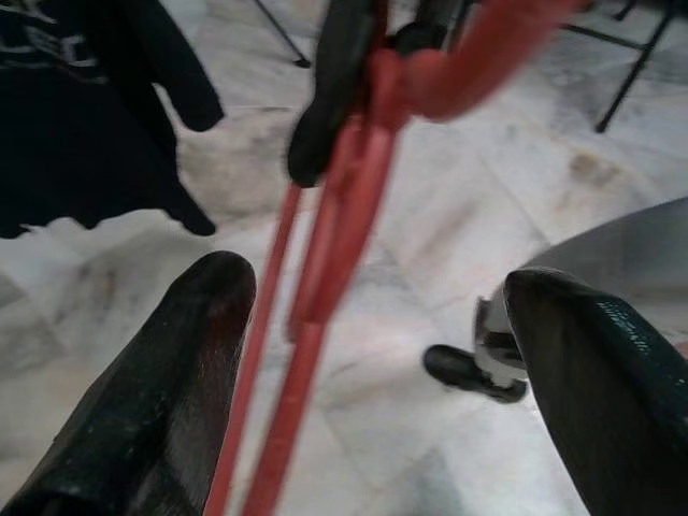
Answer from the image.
Range to the point at x=350, y=169?
[a] 13 centimeters
[b] 28 centimeters
a
What's the depth of the point at x=115, y=296 in this frame?
[a] 275 centimeters
[b] 48 centimeters
[c] 86 centimeters
[d] 154 centimeters
c
What is the direct line distance between the point at x=386, y=255 and the point at x=115, y=296?
[a] 104 centimeters
[b] 197 centimeters
[c] 55 centimeters
c
